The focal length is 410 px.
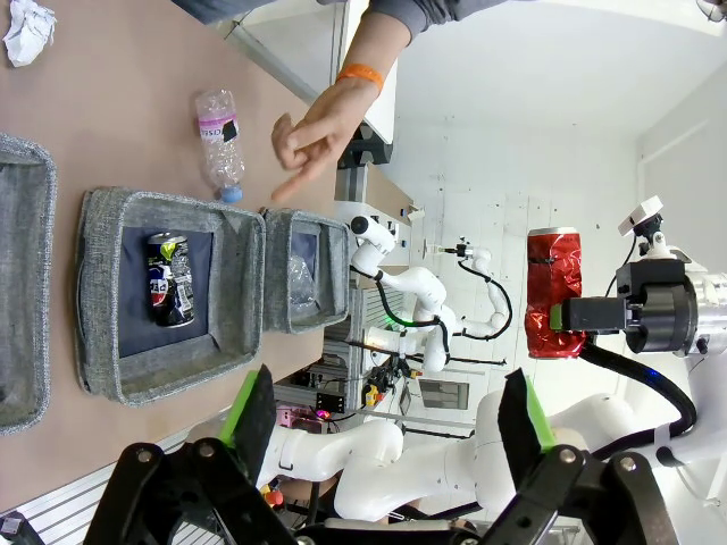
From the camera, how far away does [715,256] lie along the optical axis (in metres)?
1.935

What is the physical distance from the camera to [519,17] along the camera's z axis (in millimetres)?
1870

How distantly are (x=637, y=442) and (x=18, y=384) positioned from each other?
2.279ft

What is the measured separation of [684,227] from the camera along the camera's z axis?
7.668ft

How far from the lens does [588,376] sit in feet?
10.822

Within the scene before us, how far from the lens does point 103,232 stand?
0.337 metres

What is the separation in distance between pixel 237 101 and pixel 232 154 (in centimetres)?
12.9

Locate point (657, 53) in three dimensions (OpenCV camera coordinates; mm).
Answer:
(1743, -1355, 1778)

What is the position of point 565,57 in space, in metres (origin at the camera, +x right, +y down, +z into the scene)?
(1.246, -1.400, 2.148)

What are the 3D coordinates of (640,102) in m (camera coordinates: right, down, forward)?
(2.041, -1.319, 2.427)

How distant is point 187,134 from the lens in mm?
512

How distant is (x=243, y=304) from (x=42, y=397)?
370 millimetres

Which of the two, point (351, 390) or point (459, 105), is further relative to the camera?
point (459, 105)

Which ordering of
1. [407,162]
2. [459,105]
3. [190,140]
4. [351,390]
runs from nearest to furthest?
[190,140] → [351,390] → [459,105] → [407,162]

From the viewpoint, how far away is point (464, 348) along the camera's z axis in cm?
342.6

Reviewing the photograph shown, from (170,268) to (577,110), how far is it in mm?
3333

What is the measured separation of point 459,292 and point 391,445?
2805mm

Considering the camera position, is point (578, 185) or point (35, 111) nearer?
point (35, 111)

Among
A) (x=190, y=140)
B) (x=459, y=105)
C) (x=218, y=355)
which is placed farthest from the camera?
(x=459, y=105)

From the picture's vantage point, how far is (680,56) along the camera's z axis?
1.693 metres

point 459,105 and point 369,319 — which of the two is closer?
point 369,319

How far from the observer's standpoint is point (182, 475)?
94 mm

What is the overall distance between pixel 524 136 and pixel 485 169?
18.71 inches
